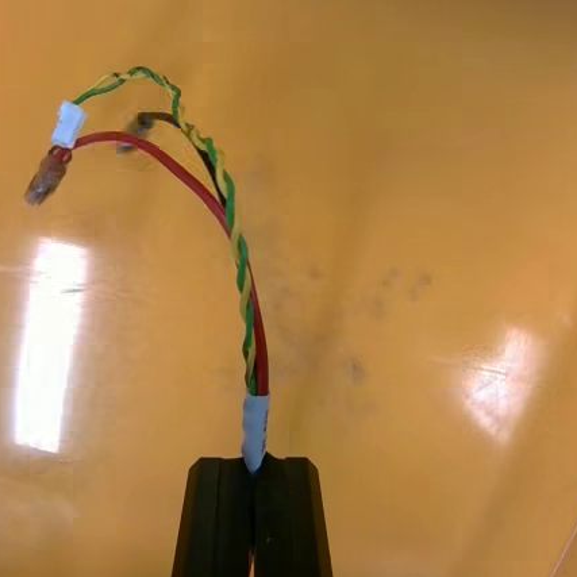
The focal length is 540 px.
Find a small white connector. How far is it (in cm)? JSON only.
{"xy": [70, 120], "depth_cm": 15.3}
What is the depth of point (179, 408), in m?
0.184
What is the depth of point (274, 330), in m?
0.177
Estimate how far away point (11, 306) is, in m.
0.170
